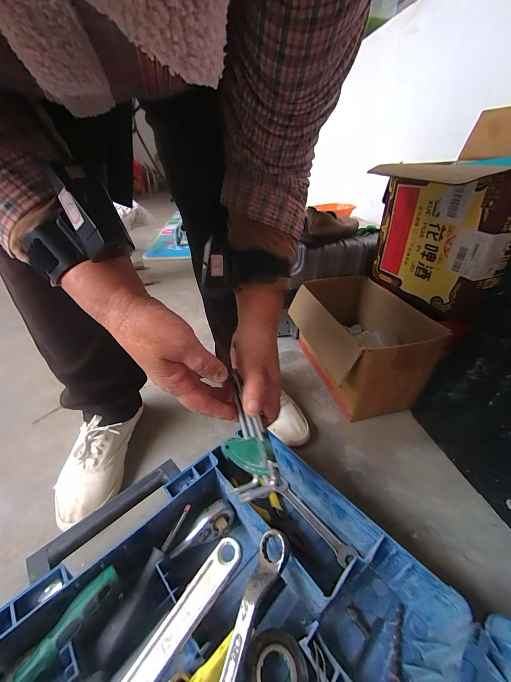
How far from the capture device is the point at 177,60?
0.334 feet

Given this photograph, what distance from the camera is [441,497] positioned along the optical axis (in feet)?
1.41

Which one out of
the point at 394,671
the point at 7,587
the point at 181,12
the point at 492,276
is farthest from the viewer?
the point at 492,276

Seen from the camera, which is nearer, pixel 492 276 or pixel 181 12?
pixel 181 12

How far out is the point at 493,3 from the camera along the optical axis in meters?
0.53

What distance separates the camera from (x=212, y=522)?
0.36m

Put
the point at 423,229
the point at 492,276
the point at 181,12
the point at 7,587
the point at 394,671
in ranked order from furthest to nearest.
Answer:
the point at 423,229, the point at 492,276, the point at 7,587, the point at 394,671, the point at 181,12

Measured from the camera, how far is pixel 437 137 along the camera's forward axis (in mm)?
679

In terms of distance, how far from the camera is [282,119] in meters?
0.22

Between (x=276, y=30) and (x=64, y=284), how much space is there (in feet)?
0.78

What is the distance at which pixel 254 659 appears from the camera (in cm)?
27.1

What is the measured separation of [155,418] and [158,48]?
1.835ft

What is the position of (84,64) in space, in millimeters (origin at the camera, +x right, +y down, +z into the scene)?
(-94, -153, 146)

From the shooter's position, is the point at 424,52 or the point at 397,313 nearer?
the point at 397,313

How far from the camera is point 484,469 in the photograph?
16.62 inches

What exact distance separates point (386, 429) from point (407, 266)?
0.35 meters

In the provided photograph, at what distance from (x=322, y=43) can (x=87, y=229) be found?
20.2cm

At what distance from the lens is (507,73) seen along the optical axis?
1.664 feet

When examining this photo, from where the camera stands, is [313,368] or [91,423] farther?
[313,368]

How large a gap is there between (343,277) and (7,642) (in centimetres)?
80.1

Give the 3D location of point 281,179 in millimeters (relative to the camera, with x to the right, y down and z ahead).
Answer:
(29, -176, 288)

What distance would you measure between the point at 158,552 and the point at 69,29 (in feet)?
1.47

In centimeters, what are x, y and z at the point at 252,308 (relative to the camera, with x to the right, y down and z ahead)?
(-0.4, -3.8, 30.5)
